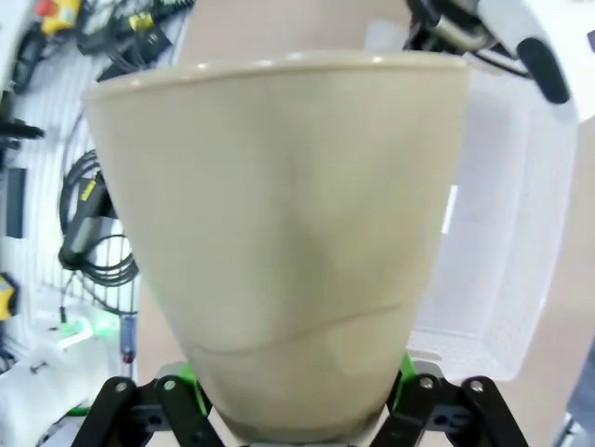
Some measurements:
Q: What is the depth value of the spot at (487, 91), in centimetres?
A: Approximately 30.4 cm
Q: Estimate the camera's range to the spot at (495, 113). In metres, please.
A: Approximately 0.306 m
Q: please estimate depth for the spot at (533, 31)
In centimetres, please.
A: Approximately 8.6 cm
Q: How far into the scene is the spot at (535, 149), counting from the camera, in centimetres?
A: Approximately 30.4 cm
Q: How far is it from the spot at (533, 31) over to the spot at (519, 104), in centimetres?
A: Approximately 27.8 cm
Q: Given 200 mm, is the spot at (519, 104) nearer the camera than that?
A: No
